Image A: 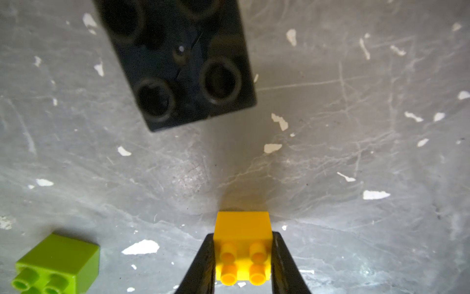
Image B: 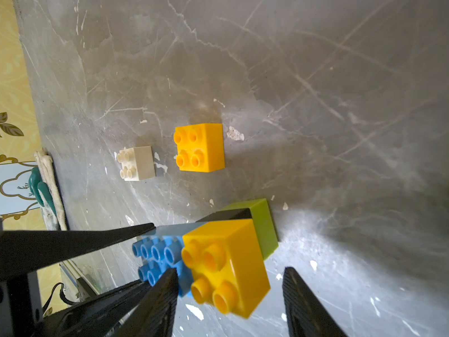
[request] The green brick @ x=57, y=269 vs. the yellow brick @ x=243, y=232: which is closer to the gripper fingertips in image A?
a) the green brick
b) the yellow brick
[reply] b
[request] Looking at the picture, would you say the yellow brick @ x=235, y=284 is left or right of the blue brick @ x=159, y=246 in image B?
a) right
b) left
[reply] a
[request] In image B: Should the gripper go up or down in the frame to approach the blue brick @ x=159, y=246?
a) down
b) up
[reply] b
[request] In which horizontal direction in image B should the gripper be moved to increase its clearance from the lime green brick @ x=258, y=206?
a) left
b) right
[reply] a
